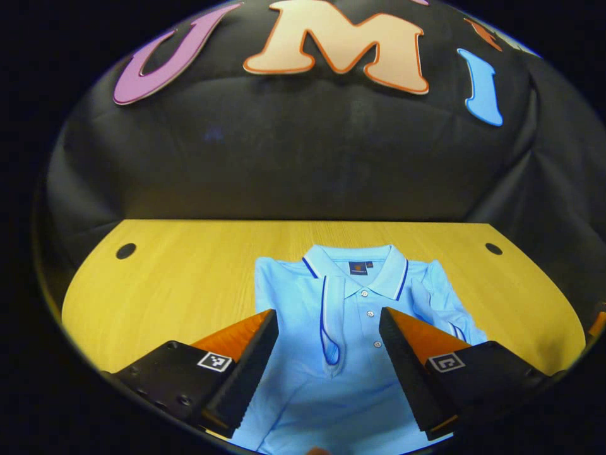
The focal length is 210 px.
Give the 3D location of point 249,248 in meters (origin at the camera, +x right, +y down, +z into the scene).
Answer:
(-0.089, 0.038, 0.320)

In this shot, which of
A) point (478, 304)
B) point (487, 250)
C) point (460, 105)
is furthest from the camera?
point (487, 250)

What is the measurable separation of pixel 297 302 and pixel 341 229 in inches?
8.14

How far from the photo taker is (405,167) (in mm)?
334

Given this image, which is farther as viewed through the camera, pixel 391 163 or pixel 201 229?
pixel 201 229

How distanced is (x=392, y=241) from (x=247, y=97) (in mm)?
385

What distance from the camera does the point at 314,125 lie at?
11.39 inches

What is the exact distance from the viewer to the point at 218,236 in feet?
1.14

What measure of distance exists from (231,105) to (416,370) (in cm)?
39.8

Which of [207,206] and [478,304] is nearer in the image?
[478,304]

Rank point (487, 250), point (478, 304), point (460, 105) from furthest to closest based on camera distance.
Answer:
point (487, 250) → point (460, 105) → point (478, 304)

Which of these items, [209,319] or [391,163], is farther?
[391,163]

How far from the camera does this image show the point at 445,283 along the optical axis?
22.4cm

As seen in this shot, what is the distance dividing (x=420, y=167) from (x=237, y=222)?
38.5cm

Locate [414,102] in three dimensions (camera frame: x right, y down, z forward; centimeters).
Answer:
(18.8, -25.9, 25.5)

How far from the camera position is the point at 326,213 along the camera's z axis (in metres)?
0.40

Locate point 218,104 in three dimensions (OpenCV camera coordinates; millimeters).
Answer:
(-148, -227, 254)

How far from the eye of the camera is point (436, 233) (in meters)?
0.37

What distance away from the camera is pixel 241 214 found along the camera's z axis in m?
0.39

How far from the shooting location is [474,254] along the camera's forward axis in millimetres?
297

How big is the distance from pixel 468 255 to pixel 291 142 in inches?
16.14

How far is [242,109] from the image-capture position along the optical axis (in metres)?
0.26

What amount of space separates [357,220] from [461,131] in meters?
0.33
